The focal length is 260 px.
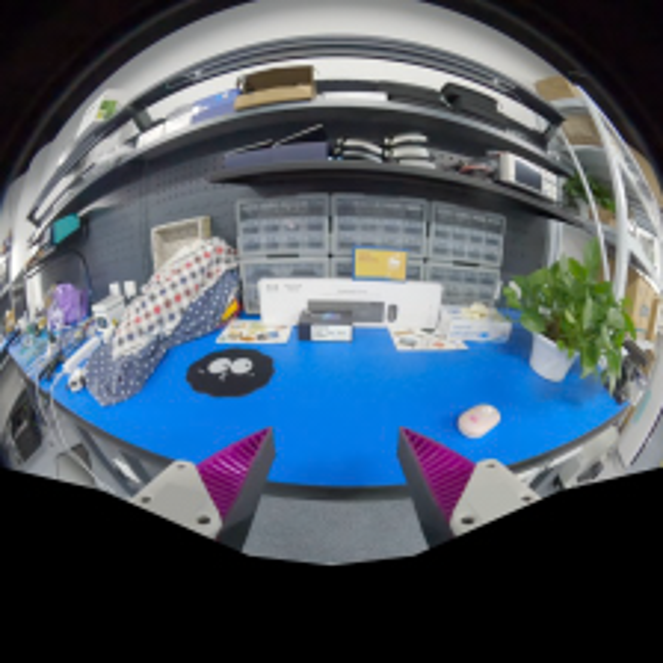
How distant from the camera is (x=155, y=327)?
597 mm

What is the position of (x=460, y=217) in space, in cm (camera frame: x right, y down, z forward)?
(39.3, -34.7, 67.1)

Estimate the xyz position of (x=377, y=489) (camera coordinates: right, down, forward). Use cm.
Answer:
(6.3, 22.0, 30.6)

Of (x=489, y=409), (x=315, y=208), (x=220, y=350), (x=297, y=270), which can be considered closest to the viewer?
(x=489, y=409)

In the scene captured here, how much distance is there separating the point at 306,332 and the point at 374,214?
1.283ft

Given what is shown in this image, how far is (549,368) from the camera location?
0.475 meters

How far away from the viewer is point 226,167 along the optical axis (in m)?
0.595

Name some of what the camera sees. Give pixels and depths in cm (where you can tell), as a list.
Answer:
- round black dish (226, 374): 54.3 cm
- green potted plant (572, 312)
- small light pinkish mouse (478, 421): 36.2 cm

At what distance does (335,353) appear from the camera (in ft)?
2.095

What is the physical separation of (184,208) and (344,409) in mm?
978

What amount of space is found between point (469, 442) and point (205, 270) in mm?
822

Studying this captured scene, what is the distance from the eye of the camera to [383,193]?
0.802 meters

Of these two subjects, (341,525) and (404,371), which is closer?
(404,371)

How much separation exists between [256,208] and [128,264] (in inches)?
32.34

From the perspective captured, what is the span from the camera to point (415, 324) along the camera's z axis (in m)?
0.757

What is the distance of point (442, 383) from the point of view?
0.516 meters

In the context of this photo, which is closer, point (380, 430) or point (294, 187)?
point (380, 430)

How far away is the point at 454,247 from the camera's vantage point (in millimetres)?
716
